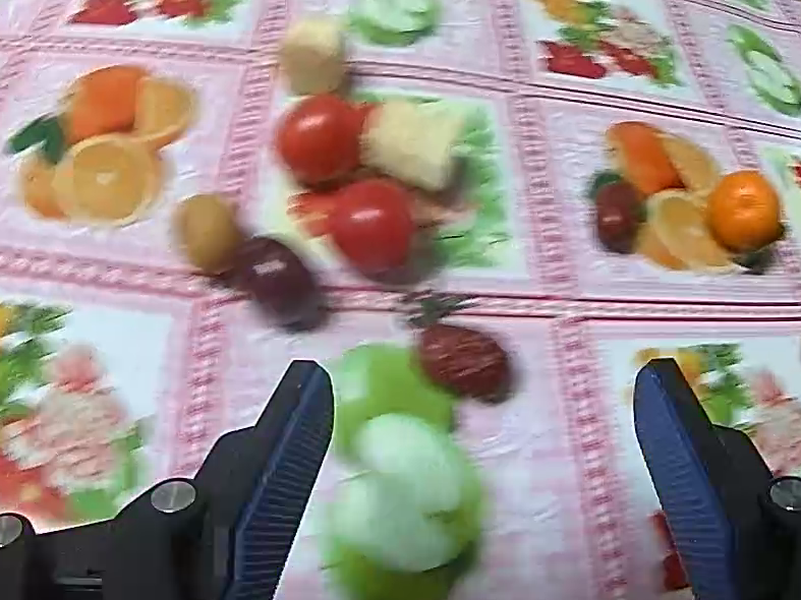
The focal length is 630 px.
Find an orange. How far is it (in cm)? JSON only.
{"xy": [742, 210], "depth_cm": 27.5}
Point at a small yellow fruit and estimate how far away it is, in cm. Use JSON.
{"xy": [205, 219], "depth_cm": 20.1}
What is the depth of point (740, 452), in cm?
8.5
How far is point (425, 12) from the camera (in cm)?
33.5
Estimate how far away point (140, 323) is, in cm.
19.1
